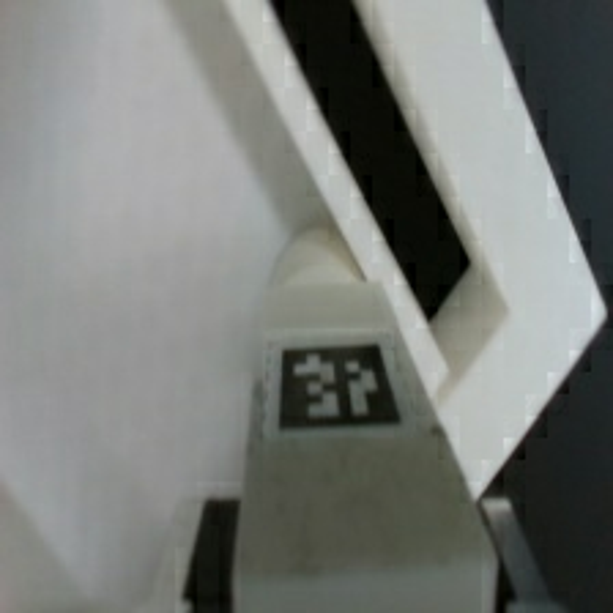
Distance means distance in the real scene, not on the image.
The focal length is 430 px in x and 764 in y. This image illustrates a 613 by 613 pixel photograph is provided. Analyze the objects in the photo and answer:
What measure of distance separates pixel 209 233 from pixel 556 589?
0.149 metres

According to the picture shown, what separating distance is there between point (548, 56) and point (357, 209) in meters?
0.071

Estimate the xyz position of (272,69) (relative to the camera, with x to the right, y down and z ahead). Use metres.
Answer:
(-0.010, -0.032, 0.107)

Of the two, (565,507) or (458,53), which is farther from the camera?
(565,507)

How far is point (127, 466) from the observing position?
15.1cm

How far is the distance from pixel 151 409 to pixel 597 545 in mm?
166

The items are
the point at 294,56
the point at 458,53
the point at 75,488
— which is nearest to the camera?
the point at 458,53

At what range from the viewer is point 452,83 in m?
0.106

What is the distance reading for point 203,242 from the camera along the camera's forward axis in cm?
13.9

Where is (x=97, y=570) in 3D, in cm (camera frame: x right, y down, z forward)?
(-7.8, 5.5, 15.8)

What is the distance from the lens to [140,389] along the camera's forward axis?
147mm

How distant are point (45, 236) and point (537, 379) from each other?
15.0cm

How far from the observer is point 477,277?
0.136 m

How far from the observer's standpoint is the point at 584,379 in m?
0.152

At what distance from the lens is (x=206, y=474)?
15.2 centimetres

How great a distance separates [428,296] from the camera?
144 millimetres

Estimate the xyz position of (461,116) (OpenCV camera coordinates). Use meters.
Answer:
(0.037, -0.026, 0.108)

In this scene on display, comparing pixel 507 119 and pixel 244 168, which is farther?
pixel 244 168

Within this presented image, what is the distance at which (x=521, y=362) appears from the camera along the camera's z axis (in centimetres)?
11.9

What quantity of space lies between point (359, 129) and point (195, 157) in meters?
0.052

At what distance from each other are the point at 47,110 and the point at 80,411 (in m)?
0.056

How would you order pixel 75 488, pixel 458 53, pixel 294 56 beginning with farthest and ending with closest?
pixel 75 488 → pixel 294 56 → pixel 458 53

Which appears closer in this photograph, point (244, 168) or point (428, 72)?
point (428, 72)
